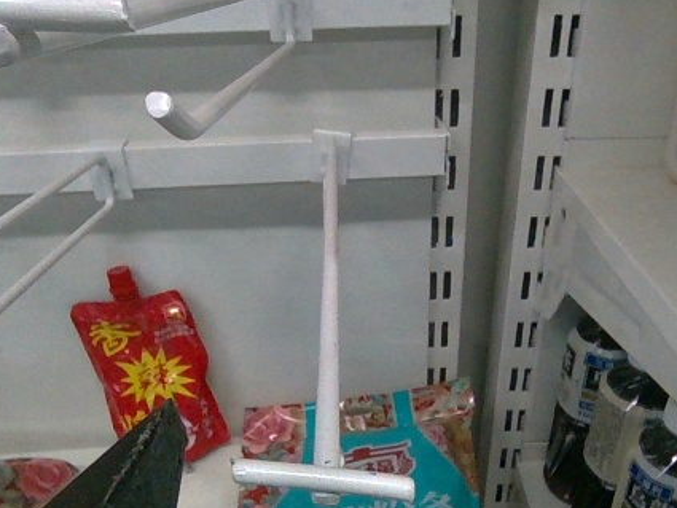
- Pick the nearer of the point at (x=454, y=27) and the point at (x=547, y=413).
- the point at (x=454, y=27)
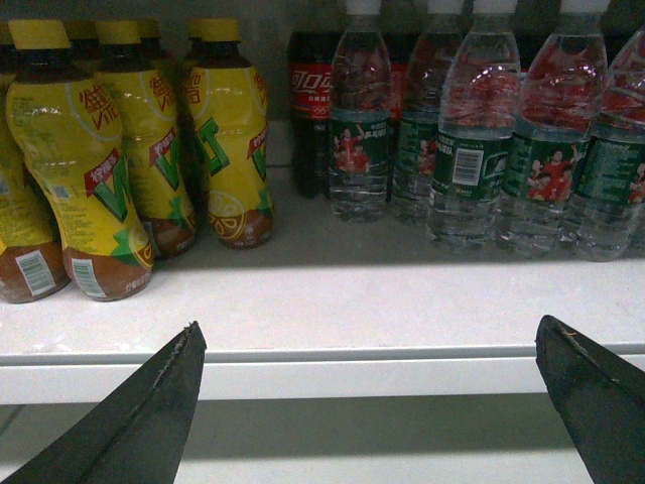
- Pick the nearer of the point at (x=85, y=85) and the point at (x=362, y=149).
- the point at (x=85, y=85)
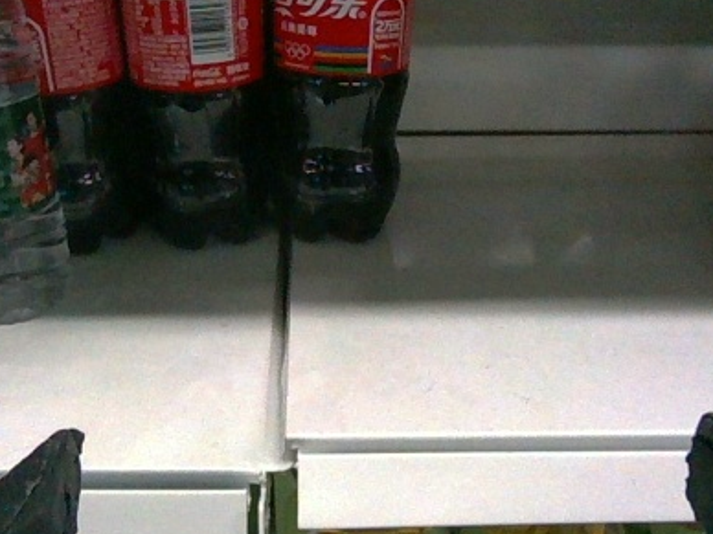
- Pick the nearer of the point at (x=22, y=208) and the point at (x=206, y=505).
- the point at (x=206, y=505)
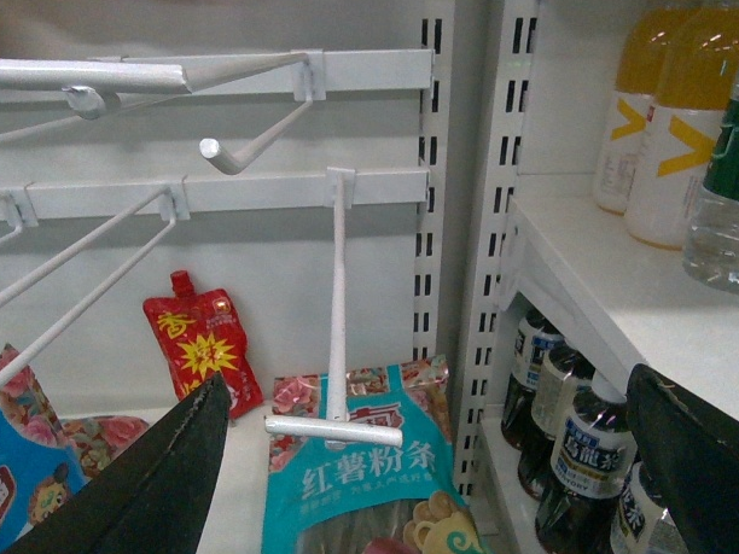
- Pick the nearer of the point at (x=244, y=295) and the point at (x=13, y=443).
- the point at (x=13, y=443)
